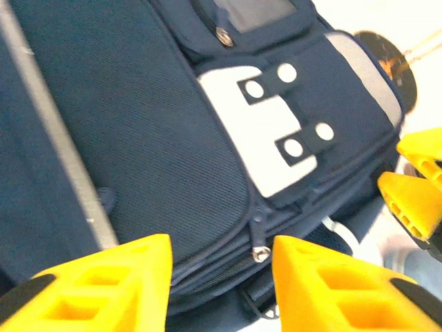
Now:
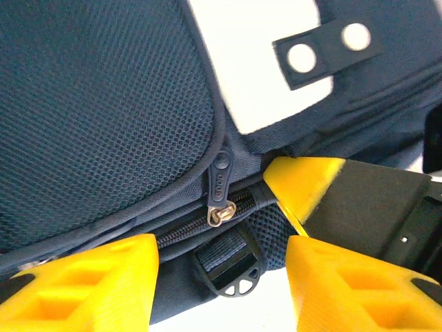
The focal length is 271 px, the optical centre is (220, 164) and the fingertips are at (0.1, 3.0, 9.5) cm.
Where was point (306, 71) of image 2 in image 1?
[298, 155]
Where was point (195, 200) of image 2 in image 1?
[245, 243]
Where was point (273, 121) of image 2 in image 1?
[283, 187]
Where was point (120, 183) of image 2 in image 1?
[198, 231]
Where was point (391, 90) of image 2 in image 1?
[358, 160]
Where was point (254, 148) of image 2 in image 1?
[275, 205]
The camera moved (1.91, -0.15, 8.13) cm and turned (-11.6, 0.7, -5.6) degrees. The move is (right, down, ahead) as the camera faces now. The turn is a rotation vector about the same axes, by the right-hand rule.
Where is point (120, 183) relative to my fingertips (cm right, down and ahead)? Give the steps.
In image 1: (198, 231)
Lens distortion: small
With the camera's turn undone = (198, 231) rotated by (11.6, -0.7, 5.6) degrees = (192, 172)
Parallax in x = 192 - 120 = 72 px
Pixels from centre = 192 - 220 = -28 px
Depth = (focal length * move right - pixels from centre * move ahead) / parallax = (271 * 1.91 - (-28) * 8.13) / 72 = (517.61 - (-227.64)) / 72 = 745.25 / 72 = 10.4 cm
Right of the camera = (x - centre x) * depth / focal length = (120 - 220) * 10.4 / 271 = -3.8 cm
Down from the camera = (y - centre y) * depth / focal length = (183 - 164) * 10.4 / 271 = 0.7 cm
Offset = (right, down, depth) - fingertips = (-3.8, 0.7, 10.4) - (0.1, 3.0, 9.5) = (-3.9, -2.3, 0.9) cm
Between the fingers? no
